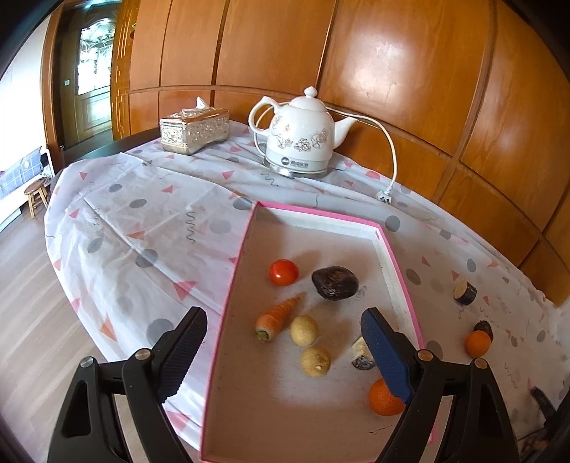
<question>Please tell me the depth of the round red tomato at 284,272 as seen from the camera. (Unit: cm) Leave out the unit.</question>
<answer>21.9</answer>
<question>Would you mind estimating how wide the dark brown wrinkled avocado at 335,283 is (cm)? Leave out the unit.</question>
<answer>4.4</answer>
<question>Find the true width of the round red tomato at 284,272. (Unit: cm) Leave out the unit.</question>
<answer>3.0</answer>
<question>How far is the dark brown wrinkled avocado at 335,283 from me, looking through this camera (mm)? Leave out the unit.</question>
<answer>210</answer>
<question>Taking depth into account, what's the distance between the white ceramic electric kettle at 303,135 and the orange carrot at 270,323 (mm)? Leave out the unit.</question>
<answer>354</answer>
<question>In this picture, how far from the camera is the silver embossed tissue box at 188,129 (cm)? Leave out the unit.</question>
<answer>43.0</answer>
